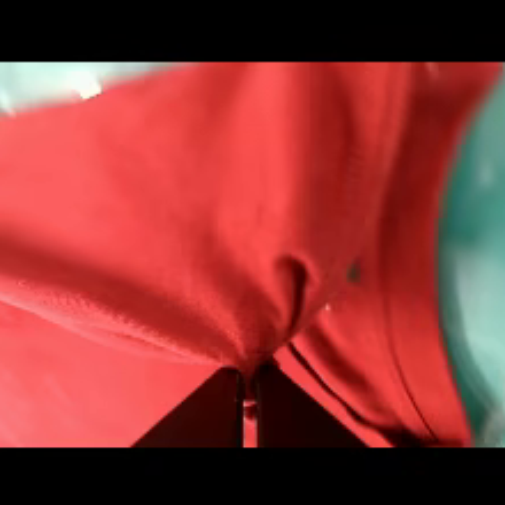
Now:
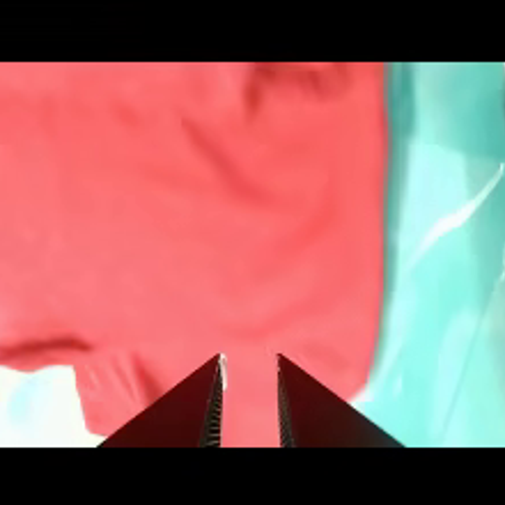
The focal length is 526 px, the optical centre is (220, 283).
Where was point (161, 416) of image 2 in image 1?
on the gripper
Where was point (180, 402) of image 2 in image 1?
on the gripper
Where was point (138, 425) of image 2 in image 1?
on the gripper
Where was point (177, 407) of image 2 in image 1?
on the gripper
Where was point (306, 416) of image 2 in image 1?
on the gripper
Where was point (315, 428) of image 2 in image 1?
on the gripper
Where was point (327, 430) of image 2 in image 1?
on the gripper
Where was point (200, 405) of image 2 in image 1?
on the gripper
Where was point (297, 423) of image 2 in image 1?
on the gripper
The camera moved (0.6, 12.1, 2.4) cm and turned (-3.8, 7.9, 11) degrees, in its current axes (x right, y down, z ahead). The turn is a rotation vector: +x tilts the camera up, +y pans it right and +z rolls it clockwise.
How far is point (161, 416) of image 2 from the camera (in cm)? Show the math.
Match in image 1: it moves with the camera, so can't triangulate
Estimated depth ~ 12.0 cm
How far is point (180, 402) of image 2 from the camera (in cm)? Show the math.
Match in image 1: it moves with the camera, so can't triangulate
Estimated depth ~ 12.8 cm
